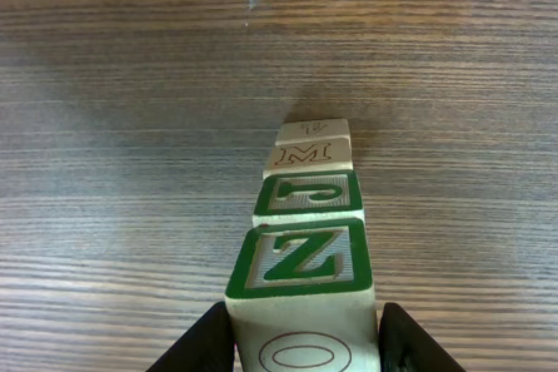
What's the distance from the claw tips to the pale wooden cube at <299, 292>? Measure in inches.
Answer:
Around 0.7 in
